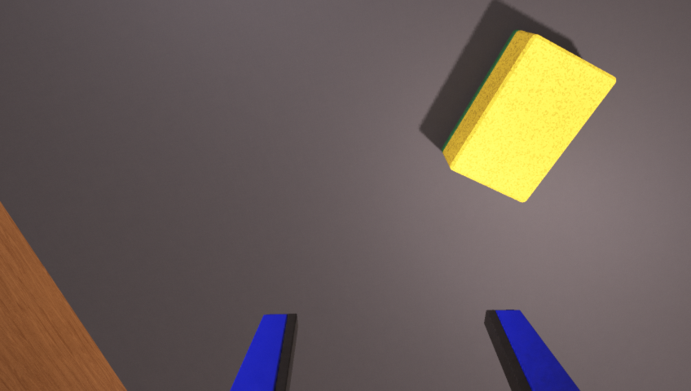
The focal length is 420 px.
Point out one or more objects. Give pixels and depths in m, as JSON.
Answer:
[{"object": "sponge", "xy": [525, 115], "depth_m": 0.294}]

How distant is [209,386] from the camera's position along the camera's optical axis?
487mm

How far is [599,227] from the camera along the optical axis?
37.9 centimetres

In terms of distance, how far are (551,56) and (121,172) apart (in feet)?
1.160

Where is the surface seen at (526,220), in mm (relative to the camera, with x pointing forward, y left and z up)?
(377, -164, -23)

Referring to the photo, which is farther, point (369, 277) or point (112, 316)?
point (112, 316)

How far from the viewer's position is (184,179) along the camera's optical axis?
36.8cm

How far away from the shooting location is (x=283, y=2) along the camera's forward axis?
302 mm

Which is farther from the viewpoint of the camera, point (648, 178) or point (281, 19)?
point (648, 178)

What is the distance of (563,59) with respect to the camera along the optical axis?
0.908 feet

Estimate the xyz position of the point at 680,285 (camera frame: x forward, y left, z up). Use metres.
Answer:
(0.405, -0.326, -0.088)

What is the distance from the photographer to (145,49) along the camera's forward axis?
0.319m

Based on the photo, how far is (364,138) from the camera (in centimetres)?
34.7

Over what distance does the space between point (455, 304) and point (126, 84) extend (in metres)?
0.360

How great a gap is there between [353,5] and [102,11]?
0.186 m

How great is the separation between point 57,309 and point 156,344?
4.096 feet

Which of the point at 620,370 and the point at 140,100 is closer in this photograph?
the point at 140,100

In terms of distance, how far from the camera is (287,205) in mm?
377
